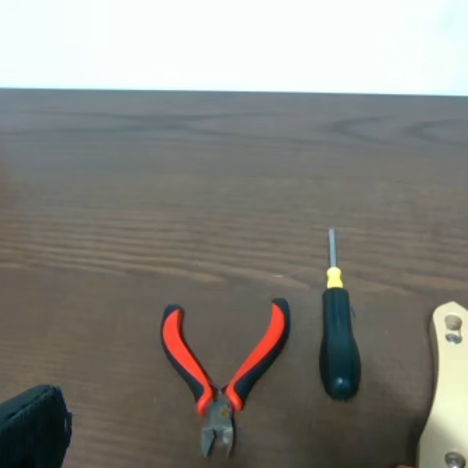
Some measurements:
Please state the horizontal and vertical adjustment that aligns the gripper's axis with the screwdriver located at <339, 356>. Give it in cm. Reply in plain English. You'd move 2.8 cm right and 9.8 cm down.
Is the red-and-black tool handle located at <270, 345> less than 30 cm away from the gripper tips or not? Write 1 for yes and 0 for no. 1
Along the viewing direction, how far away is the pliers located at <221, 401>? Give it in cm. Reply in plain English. About 25.6 cm.
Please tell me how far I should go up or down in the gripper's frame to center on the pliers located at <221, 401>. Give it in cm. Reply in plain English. Shift 11.5 cm down.
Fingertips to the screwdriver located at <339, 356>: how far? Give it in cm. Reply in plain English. It measures 17.4 cm.
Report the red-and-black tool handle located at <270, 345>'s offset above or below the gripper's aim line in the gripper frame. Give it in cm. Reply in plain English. It's 10.3 cm down in the gripper's frame.
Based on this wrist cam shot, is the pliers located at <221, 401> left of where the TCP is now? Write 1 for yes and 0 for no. 1
